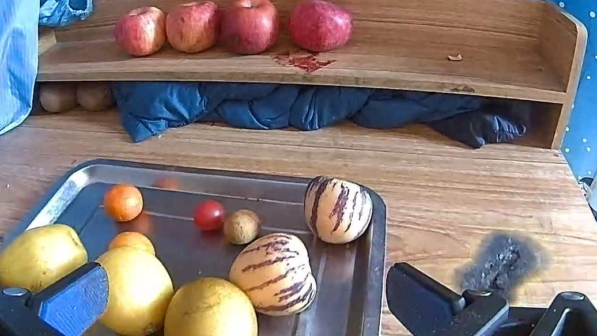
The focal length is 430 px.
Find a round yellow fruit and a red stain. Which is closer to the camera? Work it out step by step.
Round yellow fruit: at (211, 323), depth ≈ 21.1 cm
Red stain: at (307, 63), depth ≈ 43.4 cm
Comparison: 21.1 < 43.4
Closer to the camera: round yellow fruit
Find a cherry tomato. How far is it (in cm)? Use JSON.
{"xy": [208, 216], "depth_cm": 33.4}
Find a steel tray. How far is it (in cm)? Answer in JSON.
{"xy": [339, 323], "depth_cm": 25.7}
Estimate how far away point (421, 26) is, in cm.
44.7
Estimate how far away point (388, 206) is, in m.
0.343
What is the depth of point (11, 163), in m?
0.452
